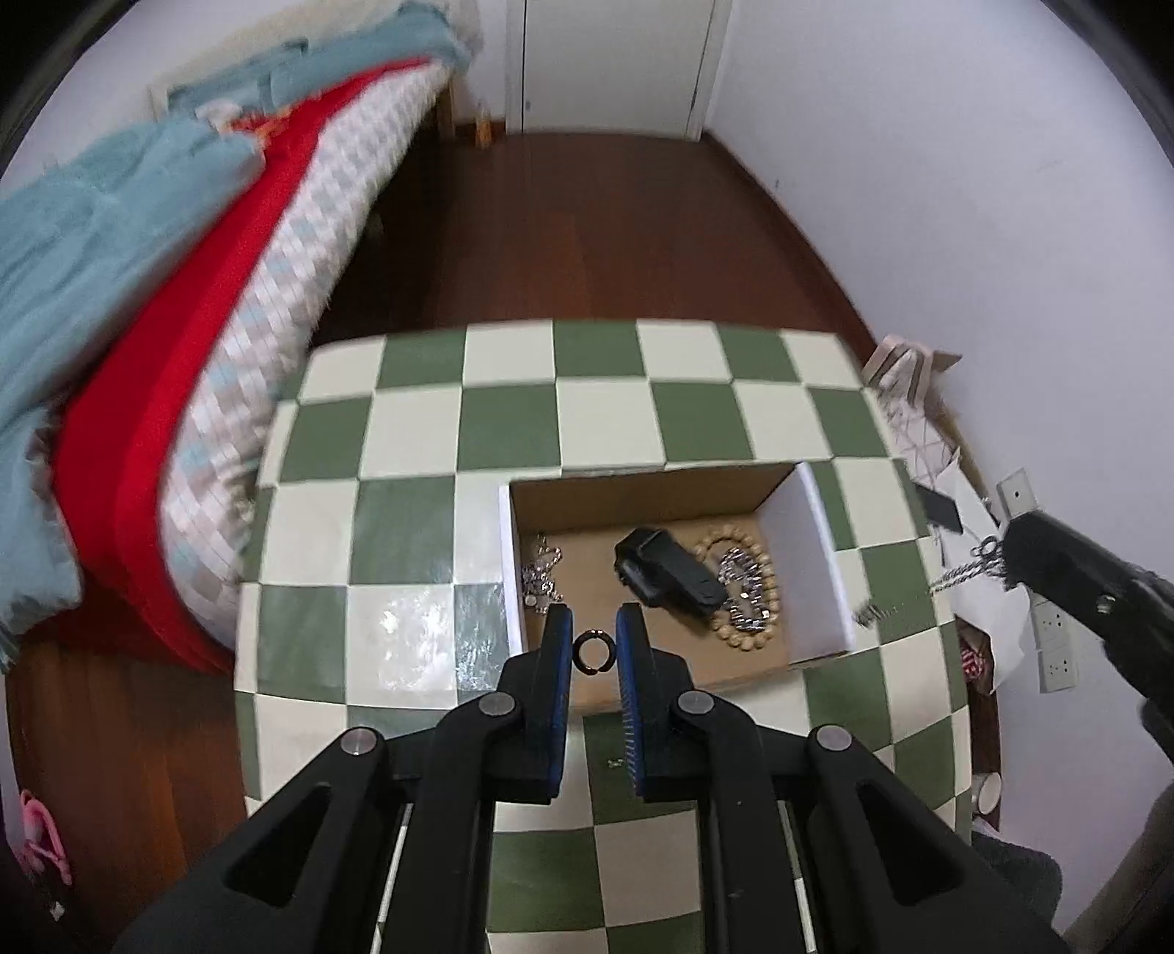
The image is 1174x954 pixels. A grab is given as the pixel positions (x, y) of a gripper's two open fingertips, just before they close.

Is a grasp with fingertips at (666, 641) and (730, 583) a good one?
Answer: Yes

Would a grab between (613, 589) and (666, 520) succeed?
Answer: No

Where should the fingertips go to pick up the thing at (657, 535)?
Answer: [[645, 615], [697, 547]]

